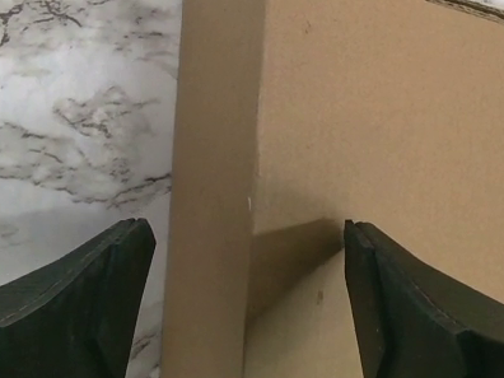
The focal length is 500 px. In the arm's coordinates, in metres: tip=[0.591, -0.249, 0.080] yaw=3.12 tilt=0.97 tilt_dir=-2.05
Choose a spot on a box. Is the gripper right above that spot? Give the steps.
Box: pixel (349, 92)
Spot straight below the gripper: (245, 232)
Gap right in the image ≈ 0.029 m
Gap up in the image ≈ 0.042 m
Image right, in the arm's axes = (cos(yaw), sin(yaw)) = (cos(3.12), sin(3.12)) = (-1.000, 0.022)
Image up, in the arm's axes = (-sin(yaw), cos(yaw)) = (-0.022, -1.000)
Move = gap right * image right + gap up * image up = 0.029 * (-1.000, 0.022) + 0.042 * (-0.022, -1.000) = (-0.030, -0.041) m
Goal = tip + move = (0.591, -0.249) + (-0.030, -0.041) = (0.561, -0.290) m
Distance to move = sqrt((-0.030)^2 + (-0.041)^2) = 0.051 m
Lined up (within 0.02 m)? 0.051 >= 0.02, so no
